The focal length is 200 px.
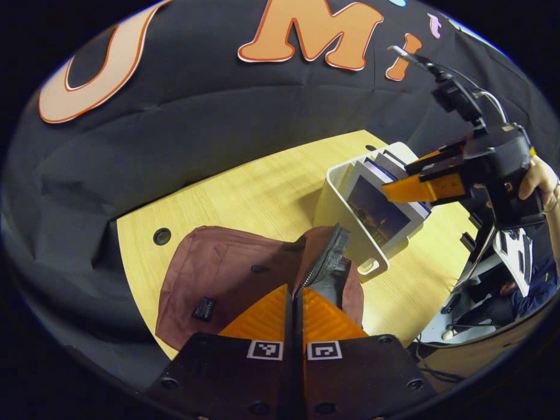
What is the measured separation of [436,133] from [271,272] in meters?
1.31

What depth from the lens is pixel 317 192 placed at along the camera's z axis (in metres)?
0.56

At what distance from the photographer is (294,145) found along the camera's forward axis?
659 millimetres

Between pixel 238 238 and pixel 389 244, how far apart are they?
0.933 ft

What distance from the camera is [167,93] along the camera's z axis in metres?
0.24

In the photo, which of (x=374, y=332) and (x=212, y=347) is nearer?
(x=212, y=347)

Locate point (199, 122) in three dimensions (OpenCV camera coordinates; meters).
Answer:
(-0.172, -0.208, 0.348)

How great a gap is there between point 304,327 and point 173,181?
20.06 inches

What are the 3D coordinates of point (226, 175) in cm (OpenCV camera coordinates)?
(-16.5, -11.9, 57.3)

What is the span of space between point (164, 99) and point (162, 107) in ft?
0.07

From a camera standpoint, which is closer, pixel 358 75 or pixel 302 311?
pixel 302 311

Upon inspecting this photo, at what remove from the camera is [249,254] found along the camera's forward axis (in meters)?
0.33

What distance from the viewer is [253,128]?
1.512 ft

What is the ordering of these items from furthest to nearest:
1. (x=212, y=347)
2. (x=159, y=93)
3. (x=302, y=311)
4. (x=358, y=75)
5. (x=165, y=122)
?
(x=358, y=75), (x=165, y=122), (x=159, y=93), (x=302, y=311), (x=212, y=347)

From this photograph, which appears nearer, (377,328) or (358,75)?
(377,328)

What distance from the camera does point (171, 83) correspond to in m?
0.23

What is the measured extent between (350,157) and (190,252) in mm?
653

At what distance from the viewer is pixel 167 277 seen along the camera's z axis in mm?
273

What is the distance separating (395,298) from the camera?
0.37 metres

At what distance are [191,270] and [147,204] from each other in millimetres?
344

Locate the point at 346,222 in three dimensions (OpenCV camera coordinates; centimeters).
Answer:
(12.9, 2.8, 36.3)

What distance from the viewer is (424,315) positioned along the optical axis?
0.33 meters

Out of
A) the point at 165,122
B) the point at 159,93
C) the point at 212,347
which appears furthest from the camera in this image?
the point at 165,122
